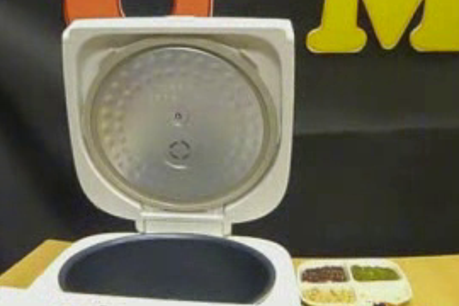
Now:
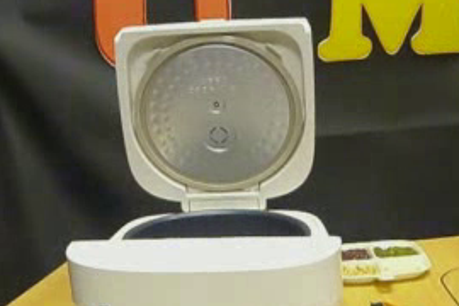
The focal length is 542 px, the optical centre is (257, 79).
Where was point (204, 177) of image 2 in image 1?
[162, 195]
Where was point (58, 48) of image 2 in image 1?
[24, 25]
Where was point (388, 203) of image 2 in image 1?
[374, 212]
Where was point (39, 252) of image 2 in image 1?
[0, 249]
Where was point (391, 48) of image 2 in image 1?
[388, 42]
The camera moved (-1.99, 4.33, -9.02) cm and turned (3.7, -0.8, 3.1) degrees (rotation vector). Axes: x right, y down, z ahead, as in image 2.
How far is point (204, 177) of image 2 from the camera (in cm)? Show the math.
Match in image 1: (162, 195)
Lens distortion: too large to triangulate
Estimated depth ≈ 62.7 cm
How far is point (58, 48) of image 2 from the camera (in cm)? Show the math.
Match in image 1: (24, 25)
Lens distortion: too large to triangulate
Estimated depth ≈ 98.4 cm
